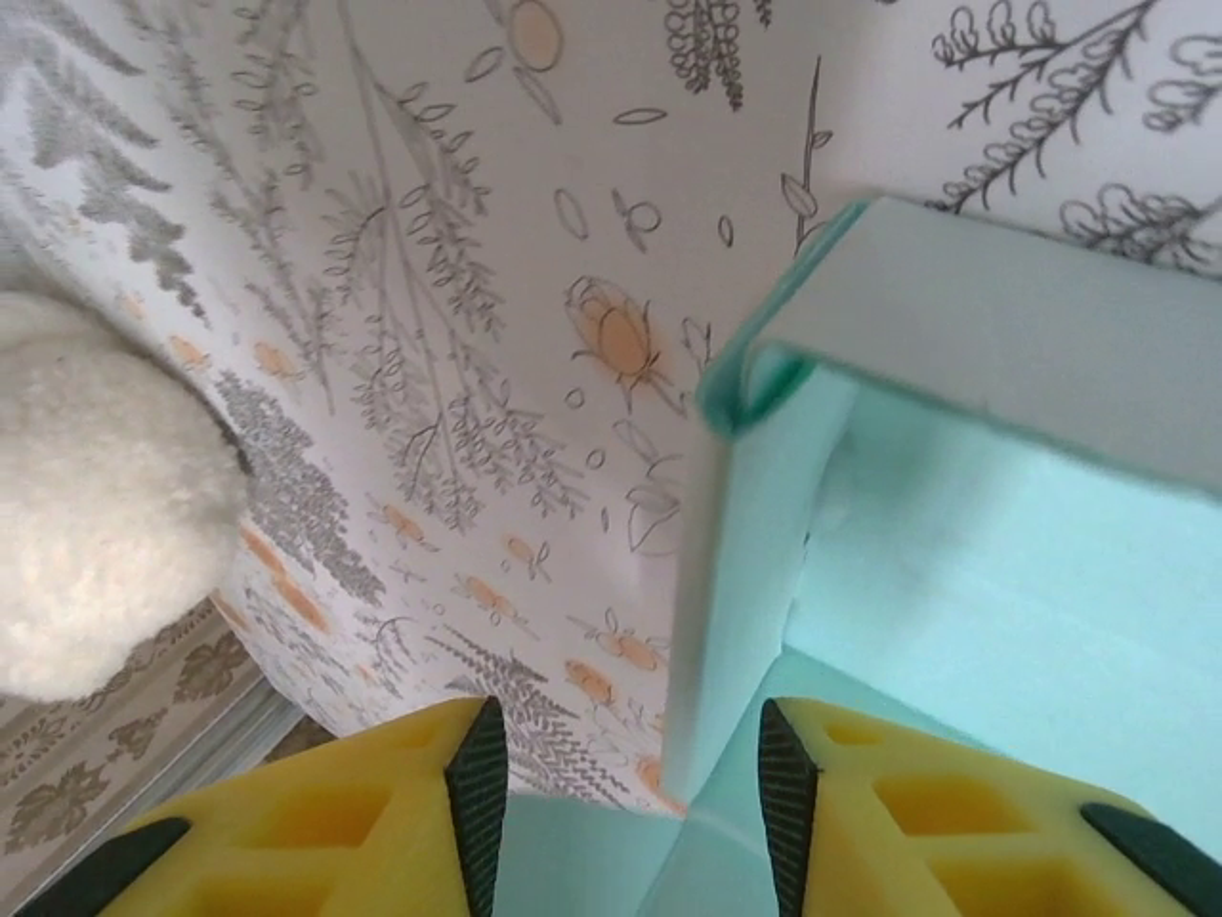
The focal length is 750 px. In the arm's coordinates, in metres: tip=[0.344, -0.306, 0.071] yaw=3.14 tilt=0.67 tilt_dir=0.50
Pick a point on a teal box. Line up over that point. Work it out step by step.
Teal box: at (993, 516)
Going straight down, the gripper lands at: (771, 534)
Error right in the picture ~ 0.028 m
Error up in the picture ~ 0.008 m
Picture right, in the arm's axes = (cos(yaw), sin(yaw)) = (cos(3.14), sin(3.14)) = (-1.000, 0.002)
Picture up, in the arm's axes = (-sin(yaw), cos(yaw)) = (-0.002, -1.000)
Move = error right * picture right + error up * picture up = 0.028 * (-1.000, 0.002) + 0.008 * (-0.002, -1.000) = (-0.028, -0.008) m
New position = tip + move = (0.344, -0.306) + (-0.028, -0.008) = (0.316, -0.314) m
Length of the move = sqrt((-0.028)**2 + (-0.008)**2) = 0.029 m
Lined up already (within 0.02 m)? 0.029 >= 0.02, so no
